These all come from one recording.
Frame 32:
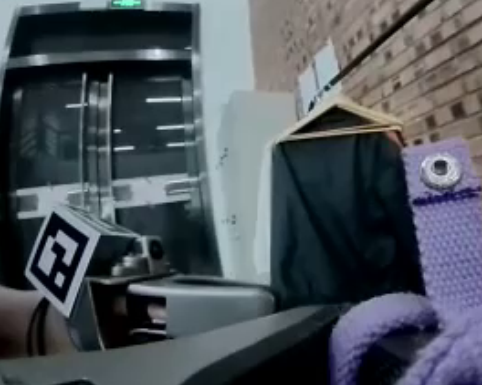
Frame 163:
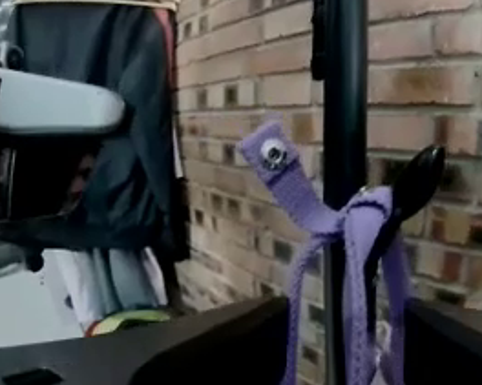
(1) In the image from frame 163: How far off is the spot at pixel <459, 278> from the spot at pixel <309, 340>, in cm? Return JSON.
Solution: {"estimate_cm": 37.1}
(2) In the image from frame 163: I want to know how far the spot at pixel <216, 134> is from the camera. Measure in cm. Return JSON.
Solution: {"estimate_cm": 65.3}
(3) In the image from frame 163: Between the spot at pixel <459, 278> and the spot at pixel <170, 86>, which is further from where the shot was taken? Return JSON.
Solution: {"estimate": "spot at pixel <170, 86>"}
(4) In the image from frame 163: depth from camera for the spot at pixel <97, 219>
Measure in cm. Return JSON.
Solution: {"estimate_cm": 77.4}
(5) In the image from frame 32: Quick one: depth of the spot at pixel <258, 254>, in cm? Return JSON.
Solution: {"estimate_cm": 109.8}
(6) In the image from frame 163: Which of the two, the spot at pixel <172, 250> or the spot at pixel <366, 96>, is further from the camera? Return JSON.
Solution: {"estimate": "spot at pixel <172, 250>"}
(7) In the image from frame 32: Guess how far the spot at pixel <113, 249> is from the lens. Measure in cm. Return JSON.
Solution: {"estimate_cm": 23.3}
